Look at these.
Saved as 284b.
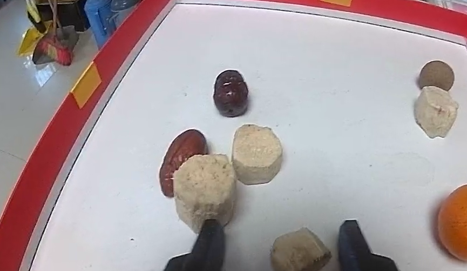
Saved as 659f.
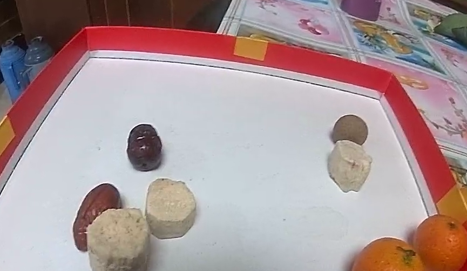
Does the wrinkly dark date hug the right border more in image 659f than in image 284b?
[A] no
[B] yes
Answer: A
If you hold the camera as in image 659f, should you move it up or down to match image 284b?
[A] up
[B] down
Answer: B
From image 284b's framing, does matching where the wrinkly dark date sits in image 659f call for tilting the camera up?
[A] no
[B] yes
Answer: B
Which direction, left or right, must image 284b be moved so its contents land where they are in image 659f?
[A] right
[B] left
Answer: B
